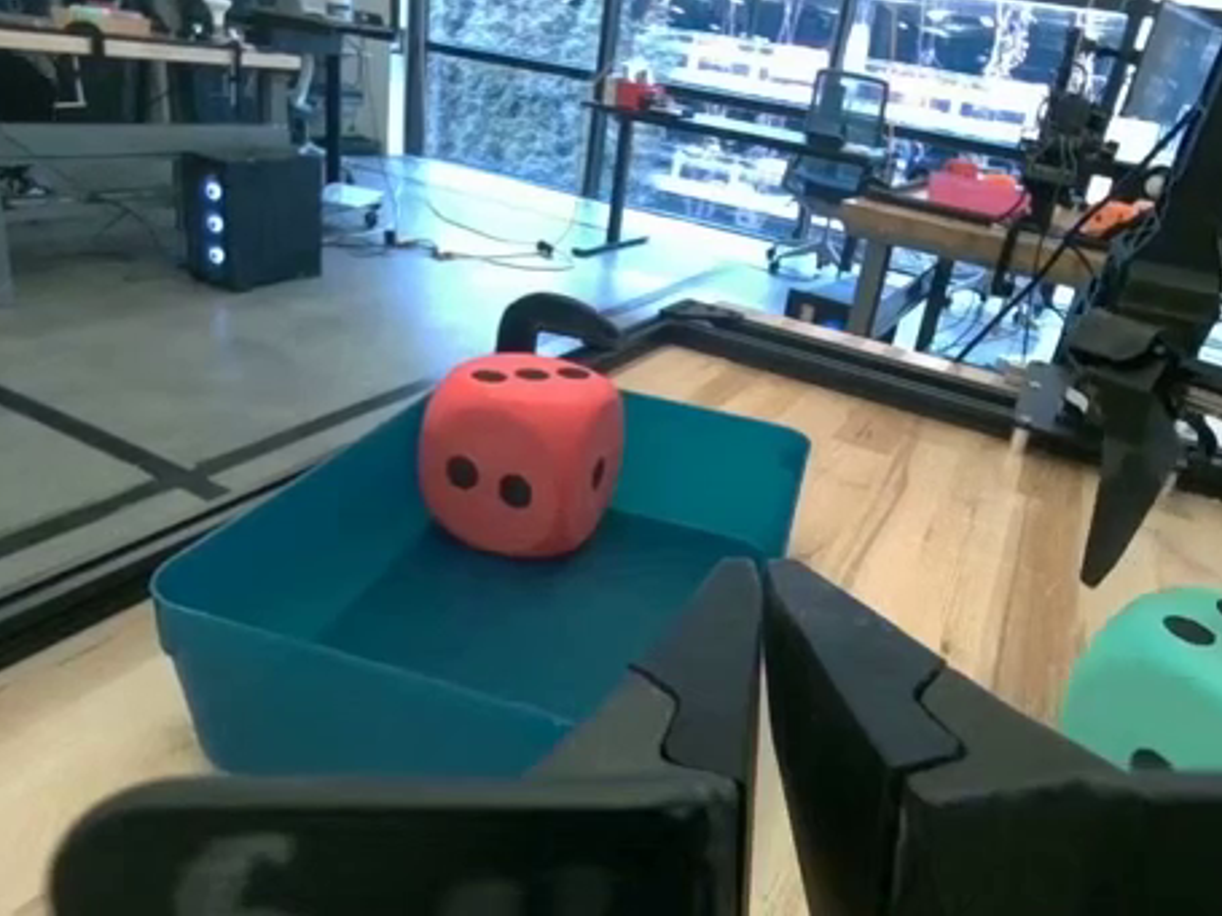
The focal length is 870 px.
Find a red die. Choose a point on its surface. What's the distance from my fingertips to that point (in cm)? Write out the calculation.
Where the fingertips would meet: pixel (768, 592), depth ≈ 11.0 cm
Red die: pixel (525, 415), depth ≈ 39.3 cm
Forward = object depth - fingertip depth = 39.3 - 11.0 = 28.3 cm
Right of the fingertips ≈ -8.3 cm
Down from the fingertips ≈ -3.1 cm
Distance = √(forward² + right² + down²) = √(28.3² + (-8.3)² + (-3.1)²) = 29.7 cm
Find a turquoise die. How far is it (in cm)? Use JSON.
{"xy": [1204, 678], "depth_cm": 28.4}
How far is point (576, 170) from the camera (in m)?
4.881
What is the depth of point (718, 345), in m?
0.777
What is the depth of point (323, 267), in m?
3.817
